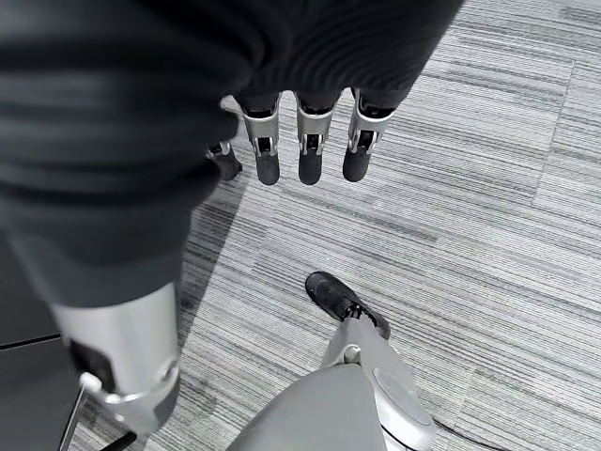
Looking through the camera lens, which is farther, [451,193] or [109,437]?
[109,437]

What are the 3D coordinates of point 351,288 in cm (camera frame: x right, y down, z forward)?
(12.9, 9.9, 58.9)

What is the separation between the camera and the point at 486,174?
0.556 meters

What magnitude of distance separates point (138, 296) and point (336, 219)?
0.570 m

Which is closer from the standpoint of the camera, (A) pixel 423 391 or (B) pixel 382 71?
(B) pixel 382 71

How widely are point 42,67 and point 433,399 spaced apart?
65.2 centimetres

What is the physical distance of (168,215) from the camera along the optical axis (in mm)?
62

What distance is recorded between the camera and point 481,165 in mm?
560

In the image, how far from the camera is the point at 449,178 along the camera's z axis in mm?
571

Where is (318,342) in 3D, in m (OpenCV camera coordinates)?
(0.064, 0.207, 0.594)

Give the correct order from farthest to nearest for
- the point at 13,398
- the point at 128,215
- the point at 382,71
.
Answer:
the point at 13,398
the point at 382,71
the point at 128,215

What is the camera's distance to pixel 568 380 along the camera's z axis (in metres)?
0.487

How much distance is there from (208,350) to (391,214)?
18.96 inches

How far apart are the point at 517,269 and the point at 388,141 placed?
0.332m

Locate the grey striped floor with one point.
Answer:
(488, 234)

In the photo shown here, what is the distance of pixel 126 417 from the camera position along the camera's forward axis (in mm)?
79

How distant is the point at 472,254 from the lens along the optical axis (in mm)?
546

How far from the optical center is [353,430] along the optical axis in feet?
0.538
